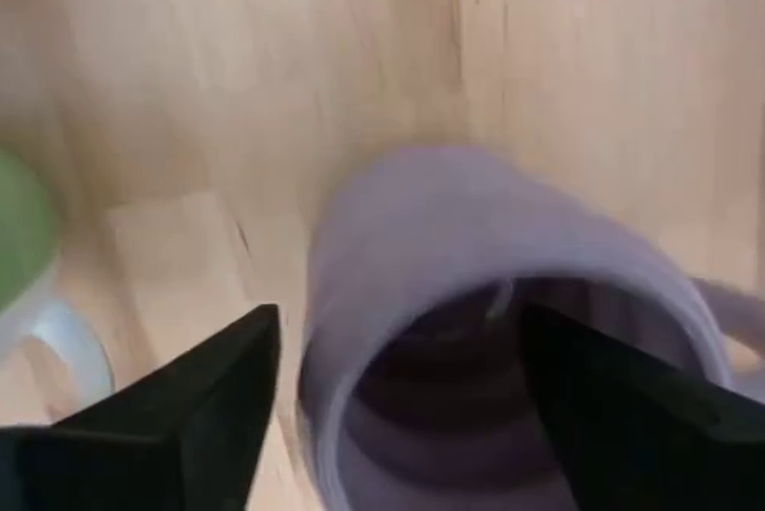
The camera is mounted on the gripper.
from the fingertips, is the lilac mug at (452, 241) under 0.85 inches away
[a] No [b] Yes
a
